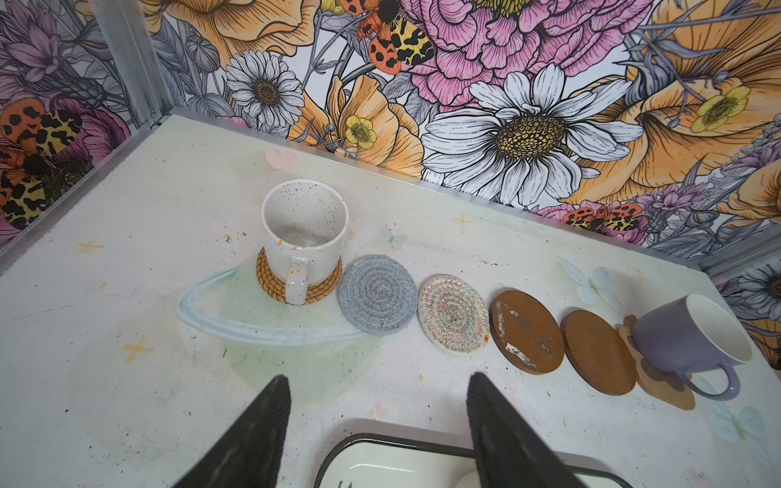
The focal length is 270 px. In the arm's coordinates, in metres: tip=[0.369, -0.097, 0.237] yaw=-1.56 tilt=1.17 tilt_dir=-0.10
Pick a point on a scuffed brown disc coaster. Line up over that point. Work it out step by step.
Scuffed brown disc coaster: pixel (598, 351)
Where the gripper would land: (317, 448)
Error right in the image ≈ 0.382 m
Error up in the image ≈ 0.106 m
Image right, in the arm's axes = (cos(yaw), sin(yaw)) = (cos(-1.56), sin(-1.56)) = (0.011, -1.000)
Image up, in the arm's axes = (-sin(yaw), cos(yaw)) = (1.000, 0.011)
Move = error right × image right + error up × image up = 0.382 × (0.011, -1.000) + 0.106 × (1.000, 0.011) = (0.110, -0.381) m
Target = tip + move = (0.369, -0.097) + (0.110, -0.381) = (0.479, -0.478) m
Length of the move = √(0.110² + (-0.381)²) = 0.397 m
Lined up before the move (within 0.02 m)? 0.397 ≥ 0.02, so no
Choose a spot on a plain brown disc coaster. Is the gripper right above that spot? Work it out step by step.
Plain brown disc coaster: pixel (524, 327)
Where the gripper would land: (317, 448)
Error right in the image ≈ 0.267 m
Error up in the image ≈ 0.127 m
Image right, in the arm's axes = (cos(yaw), sin(yaw)) = (cos(-1.56), sin(-1.56)) = (0.011, -1.000)
Image up, in the arm's axes = (-sin(yaw), cos(yaw)) = (1.000, 0.011)
Move = error right × image right + error up × image up = 0.267 × (0.011, -1.000) + 0.127 × (1.000, 0.011) = (0.130, -0.266) m
Target = tip + move = (0.369, -0.097) + (0.130, -0.266) = (0.499, -0.363) m
Length of the move = √(0.130² + (-0.266)²) = 0.296 m
Lined up (within 0.02 m)? 0.296 ≥ 0.02, so no
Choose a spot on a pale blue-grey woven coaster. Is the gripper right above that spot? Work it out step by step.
Pale blue-grey woven coaster: pixel (375, 292)
Where the gripper would land: (317, 448)
Error right in the image ≈ 0.054 m
Error up in the image ≈ 0.156 m
Image right, in the arm's axes = (cos(yaw), sin(yaw)) = (cos(-1.56), sin(-1.56)) = (0.011, -1.000)
Image up, in the arm's axes = (-sin(yaw), cos(yaw)) = (1.000, 0.011)
Move = error right × image right + error up × image up = 0.054 × (0.011, -1.000) + 0.156 × (1.000, 0.011) = (0.157, -0.052) m
Target = tip + move = (0.369, -0.097) + (0.157, -0.052) = (0.526, -0.149) m
Length of the move = √(0.157² + (-0.052)²) = 0.165 m
Lined up (within 0.02 m)? 0.165 ≥ 0.02, so no
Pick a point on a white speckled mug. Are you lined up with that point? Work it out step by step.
White speckled mug: pixel (305, 216)
Where the gripper would land: (317, 448)
Error right in the image ≈ -0.050 m
Error up in the image ≈ 0.221 m
Image right, in the arm's axes = (cos(yaw), sin(yaw)) = (cos(-1.56), sin(-1.56)) = (0.011, -1.000)
Image up, in the arm's axes = (-sin(yaw), cos(yaw)) = (1.000, 0.011)
Move = error right × image right + error up × image up = -0.050 × (0.011, -1.000) + 0.221 × (1.000, 0.011) = (0.220, 0.052) m
Target = tip + move = (0.369, -0.097) + (0.220, 0.052) = (0.589, -0.045) m
Length of the move = √(0.220² + 0.052²) = 0.226 m
Lined up (within 0.02 m)? 0.226 ≥ 0.02, so no
